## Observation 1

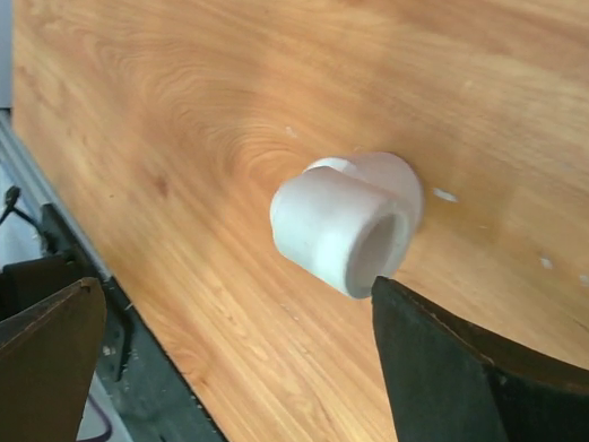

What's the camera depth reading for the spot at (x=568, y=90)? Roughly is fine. 15 centimeters
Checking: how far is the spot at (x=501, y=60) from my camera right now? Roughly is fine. 16 centimeters
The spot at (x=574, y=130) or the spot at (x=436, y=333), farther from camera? the spot at (x=574, y=130)
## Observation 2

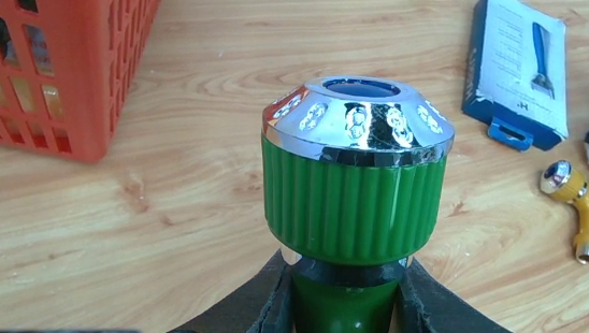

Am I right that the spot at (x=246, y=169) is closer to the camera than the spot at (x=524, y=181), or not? yes
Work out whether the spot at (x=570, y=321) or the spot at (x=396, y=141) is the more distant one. the spot at (x=570, y=321)
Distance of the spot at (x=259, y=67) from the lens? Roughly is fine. 45 centimeters
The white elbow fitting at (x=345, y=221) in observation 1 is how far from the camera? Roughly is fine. 15 centimeters
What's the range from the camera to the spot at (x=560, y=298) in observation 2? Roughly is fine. 41 centimeters
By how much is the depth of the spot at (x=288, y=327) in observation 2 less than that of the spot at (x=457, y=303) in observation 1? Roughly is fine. 8 centimeters
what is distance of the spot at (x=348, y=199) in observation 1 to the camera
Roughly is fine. 15 centimeters
